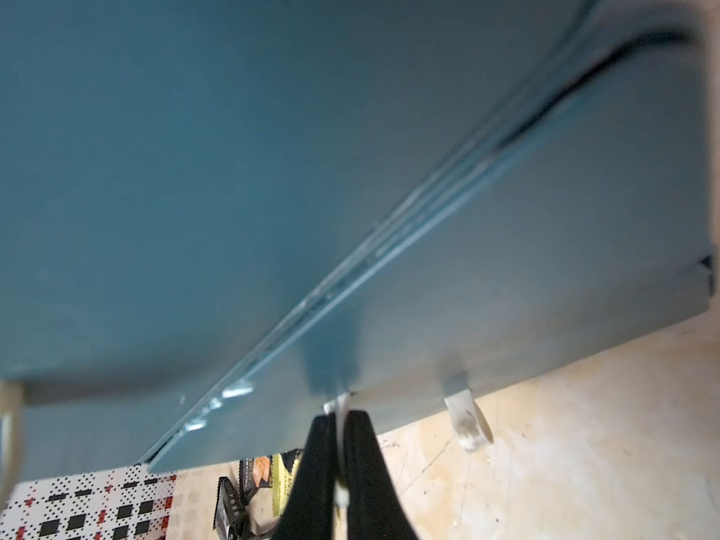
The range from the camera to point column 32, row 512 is 448 mm.
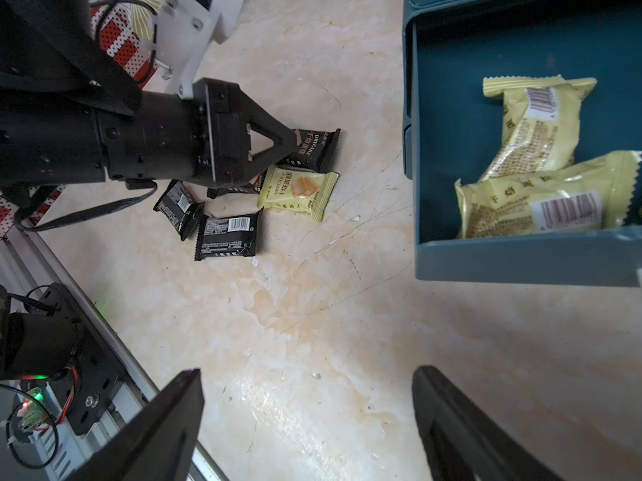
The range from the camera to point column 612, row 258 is 112 mm.
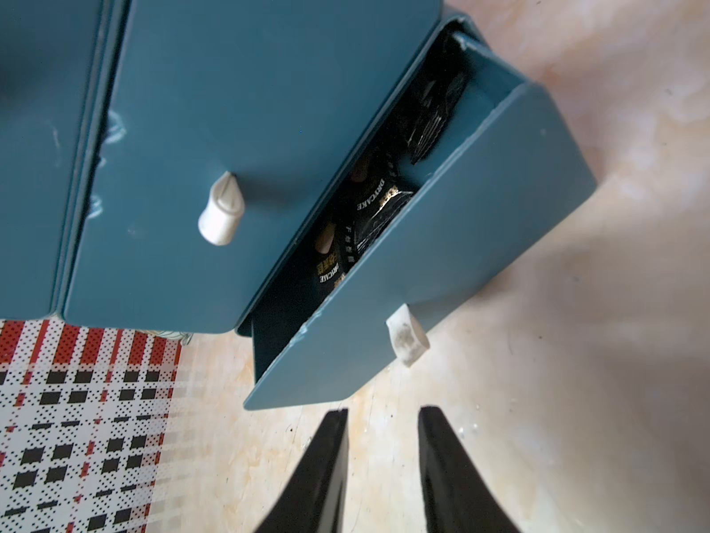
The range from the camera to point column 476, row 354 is 144 mm.
